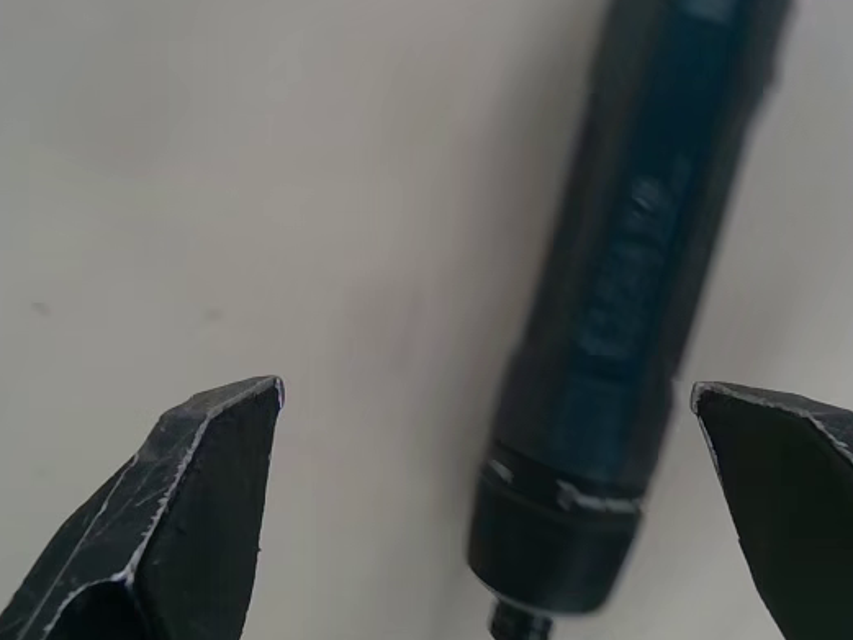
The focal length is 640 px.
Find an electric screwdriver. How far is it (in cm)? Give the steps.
Location: (637, 287)
Opposite edges: (549, 250), (702, 295)
Size in the image = √((702 - 549)² + (295 - 250)²) = 159 px
Actual size ≈ 3.3 cm
Depth = focal length × actual size / size in the image = 640 × 3.3 / 159 = 13.3 cm
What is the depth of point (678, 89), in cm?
12.2
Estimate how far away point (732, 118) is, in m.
0.125
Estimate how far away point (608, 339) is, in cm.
12.3
